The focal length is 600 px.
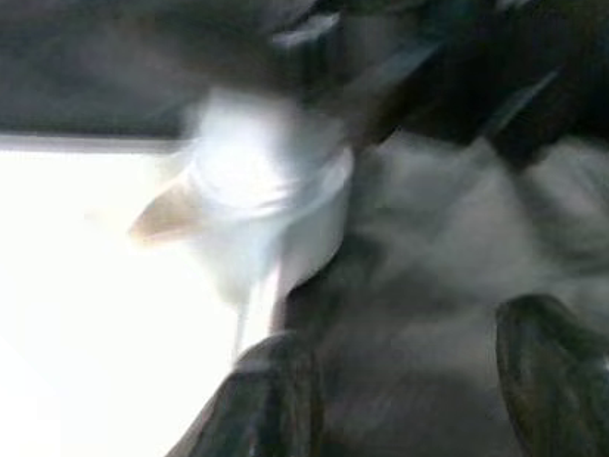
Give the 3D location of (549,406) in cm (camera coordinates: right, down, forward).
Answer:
(3.1, 2.3, 7.3)

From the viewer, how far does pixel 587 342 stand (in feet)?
0.242

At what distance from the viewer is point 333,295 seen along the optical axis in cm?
19.7

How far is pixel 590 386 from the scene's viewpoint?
65 millimetres

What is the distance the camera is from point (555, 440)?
0.230ft

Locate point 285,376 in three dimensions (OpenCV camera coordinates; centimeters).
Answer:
(-0.2, 1.8, 7.4)

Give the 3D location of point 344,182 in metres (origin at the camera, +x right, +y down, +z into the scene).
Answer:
(0.012, -0.013, 0.174)

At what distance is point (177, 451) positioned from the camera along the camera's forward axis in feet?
0.214

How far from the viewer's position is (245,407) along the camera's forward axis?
69 millimetres

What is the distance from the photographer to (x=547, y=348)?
0.076 meters

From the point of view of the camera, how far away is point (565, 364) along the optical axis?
7.1 centimetres

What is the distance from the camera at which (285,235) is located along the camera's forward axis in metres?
0.176
